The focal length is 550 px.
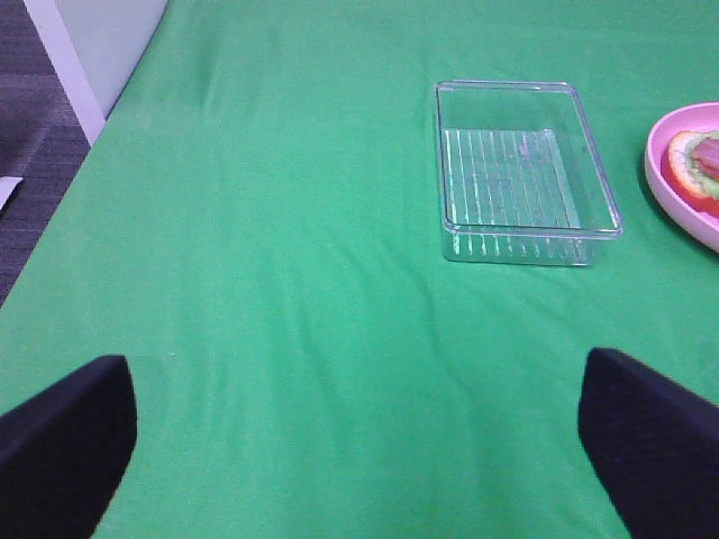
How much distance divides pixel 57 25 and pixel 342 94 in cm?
27.4

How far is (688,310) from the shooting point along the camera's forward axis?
1.410 ft

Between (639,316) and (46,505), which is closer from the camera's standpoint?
(46,505)

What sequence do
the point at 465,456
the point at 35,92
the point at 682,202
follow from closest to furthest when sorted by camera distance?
the point at 465,456, the point at 682,202, the point at 35,92

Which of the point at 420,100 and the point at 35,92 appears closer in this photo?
the point at 420,100

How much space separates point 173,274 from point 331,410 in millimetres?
173

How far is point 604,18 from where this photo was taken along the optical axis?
716mm

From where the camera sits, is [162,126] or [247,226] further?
[162,126]

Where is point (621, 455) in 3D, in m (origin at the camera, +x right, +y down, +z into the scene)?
(0.050, 0.040, 0.106)

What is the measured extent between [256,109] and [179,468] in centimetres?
37.0

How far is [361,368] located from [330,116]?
11.52 inches

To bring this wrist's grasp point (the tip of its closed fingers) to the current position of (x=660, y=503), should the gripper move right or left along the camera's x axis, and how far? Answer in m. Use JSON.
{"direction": "right", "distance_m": 0.051}

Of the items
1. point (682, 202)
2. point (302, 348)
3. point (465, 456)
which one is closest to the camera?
point (465, 456)

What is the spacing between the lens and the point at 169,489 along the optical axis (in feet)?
1.125

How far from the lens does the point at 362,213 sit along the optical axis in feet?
1.615

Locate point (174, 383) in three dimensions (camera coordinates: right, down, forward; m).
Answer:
(-0.127, 0.096, 0.387)

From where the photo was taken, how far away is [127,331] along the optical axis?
1.356 ft

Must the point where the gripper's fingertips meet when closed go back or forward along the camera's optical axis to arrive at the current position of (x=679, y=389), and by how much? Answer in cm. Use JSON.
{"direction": "back", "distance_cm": 2.2}

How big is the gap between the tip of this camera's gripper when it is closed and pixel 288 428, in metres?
0.266

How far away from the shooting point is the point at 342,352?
0.403m

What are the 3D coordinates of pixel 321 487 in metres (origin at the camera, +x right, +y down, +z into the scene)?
(-0.022, 0.150, 0.344)

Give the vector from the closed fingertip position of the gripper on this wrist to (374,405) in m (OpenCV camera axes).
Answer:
(0.012, 0.078, 0.257)

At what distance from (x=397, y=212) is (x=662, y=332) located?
0.227m

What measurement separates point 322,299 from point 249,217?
0.110 meters

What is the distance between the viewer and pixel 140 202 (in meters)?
0.498

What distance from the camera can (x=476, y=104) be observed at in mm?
556

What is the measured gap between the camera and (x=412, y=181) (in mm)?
519
